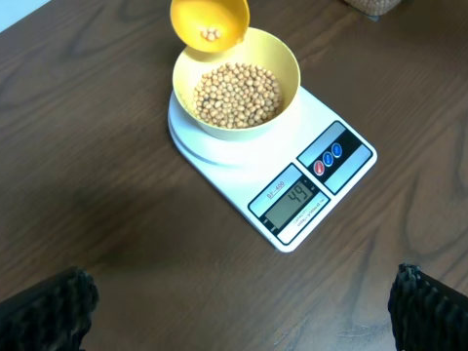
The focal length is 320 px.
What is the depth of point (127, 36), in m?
0.42
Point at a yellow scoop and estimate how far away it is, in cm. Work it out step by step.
Position in the image: (198, 15)
Edges: (173, 26), (248, 26)
Size in the image = 248 − 173 = 75 px
Real size ≈ 6.3 cm
Depth = focal length × real size ÷ size in the image = 320 × 6.3 ÷ 75 = 26.9 cm
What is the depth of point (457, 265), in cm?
30.9
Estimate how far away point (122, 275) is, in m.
0.31
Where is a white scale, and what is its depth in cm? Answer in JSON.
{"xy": [285, 175], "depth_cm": 32.3}
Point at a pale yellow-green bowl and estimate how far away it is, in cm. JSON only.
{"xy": [260, 50], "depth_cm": 32.4}
